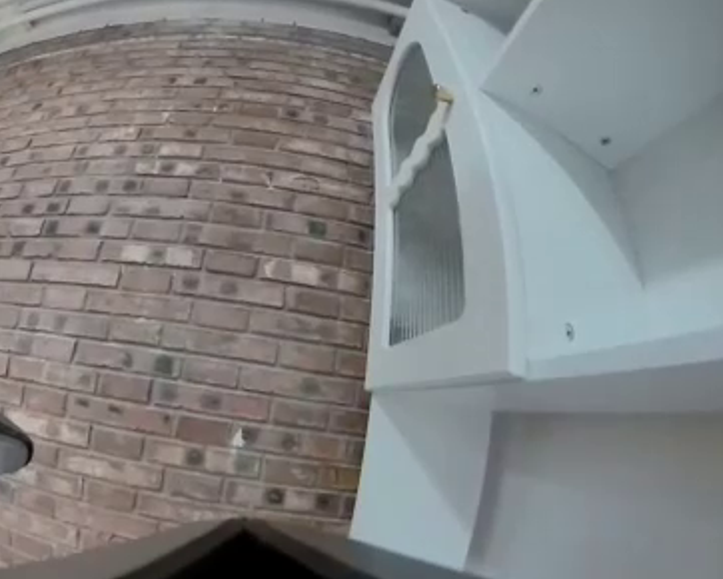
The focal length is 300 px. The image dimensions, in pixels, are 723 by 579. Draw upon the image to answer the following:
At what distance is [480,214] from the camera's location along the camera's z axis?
29.7cm

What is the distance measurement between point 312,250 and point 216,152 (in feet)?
1.139

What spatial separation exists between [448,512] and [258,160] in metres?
0.839

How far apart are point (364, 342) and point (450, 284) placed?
33.3cm

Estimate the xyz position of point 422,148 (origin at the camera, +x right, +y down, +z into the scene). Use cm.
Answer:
(8.9, -19.3, 43.7)

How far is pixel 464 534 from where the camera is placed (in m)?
0.440

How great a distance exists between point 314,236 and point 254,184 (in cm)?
18.9

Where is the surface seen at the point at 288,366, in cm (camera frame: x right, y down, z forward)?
(-13.9, 14.9, 57.1)

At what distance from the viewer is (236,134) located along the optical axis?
0.723 m

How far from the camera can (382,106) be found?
64.8 centimetres

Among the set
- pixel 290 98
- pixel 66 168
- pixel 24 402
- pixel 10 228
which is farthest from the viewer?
pixel 290 98

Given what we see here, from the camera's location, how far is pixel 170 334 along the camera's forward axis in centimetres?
50.7

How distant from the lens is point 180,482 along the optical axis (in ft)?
1.364

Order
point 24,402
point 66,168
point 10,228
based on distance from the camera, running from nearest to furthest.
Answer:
point 24,402
point 10,228
point 66,168

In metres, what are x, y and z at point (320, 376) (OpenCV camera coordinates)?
(-0.077, 0.172, 0.588)

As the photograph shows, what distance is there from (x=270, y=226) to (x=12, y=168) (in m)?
0.776

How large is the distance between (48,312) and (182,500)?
1.671 ft

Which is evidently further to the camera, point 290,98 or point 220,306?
point 290,98

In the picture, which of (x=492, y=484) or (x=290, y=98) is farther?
(x=290, y=98)

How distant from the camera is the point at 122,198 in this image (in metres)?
0.566

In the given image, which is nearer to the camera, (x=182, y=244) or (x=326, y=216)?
(x=182, y=244)

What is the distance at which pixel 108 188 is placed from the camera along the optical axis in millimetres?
562

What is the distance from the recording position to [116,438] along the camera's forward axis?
0.397 metres
